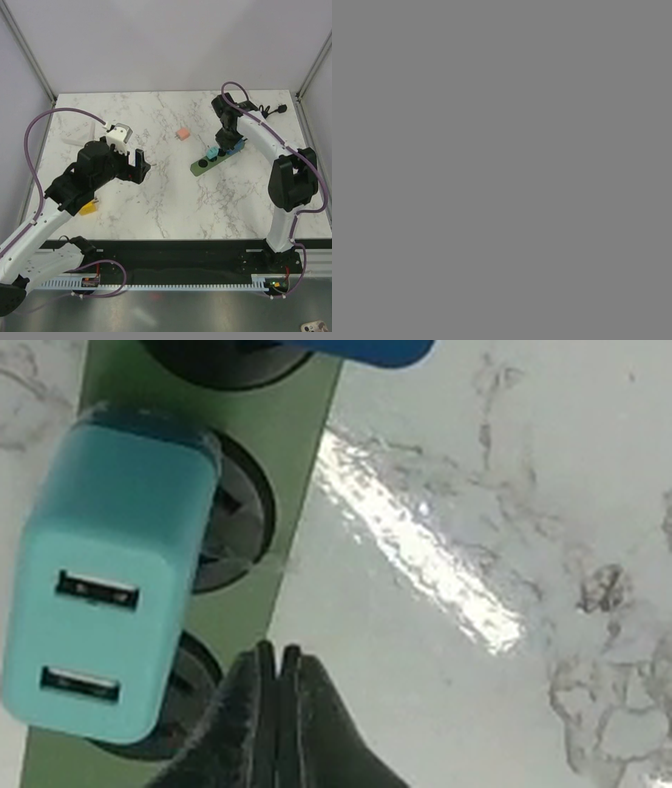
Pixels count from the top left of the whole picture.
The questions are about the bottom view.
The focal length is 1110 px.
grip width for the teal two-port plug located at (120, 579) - 2.6 cm.
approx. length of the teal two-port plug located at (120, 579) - 5.5 cm.
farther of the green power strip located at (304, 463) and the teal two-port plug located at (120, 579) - The green power strip.
